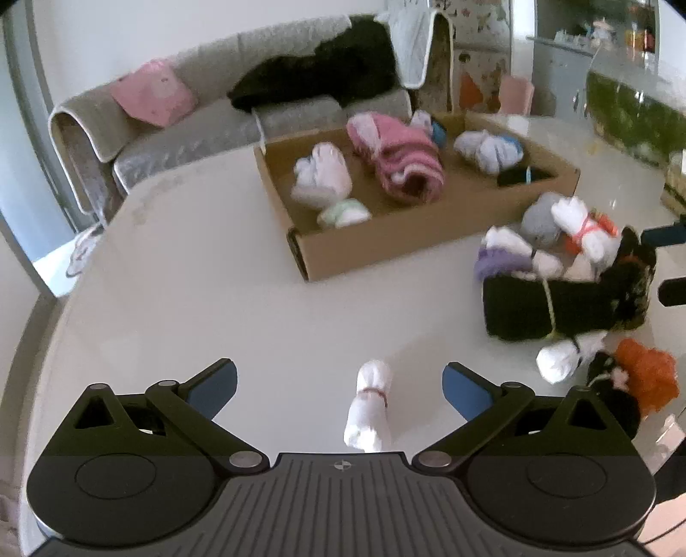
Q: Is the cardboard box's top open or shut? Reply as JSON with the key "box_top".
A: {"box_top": "open"}
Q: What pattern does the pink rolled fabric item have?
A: Stripes
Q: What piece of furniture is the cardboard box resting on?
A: The cardboard box is on the table.
Q: Find the depth of the pink striped roll @ 398,160. [centimeters]
A: About 28.4 cm
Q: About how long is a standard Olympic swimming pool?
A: 50 metres
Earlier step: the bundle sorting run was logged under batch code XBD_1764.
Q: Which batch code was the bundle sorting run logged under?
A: The sorting run was logged under batch code XBD_1764.
Q: Depth of the pale table @ 193,300 from the viewer, in centimeters?
A: About 25.2 cm
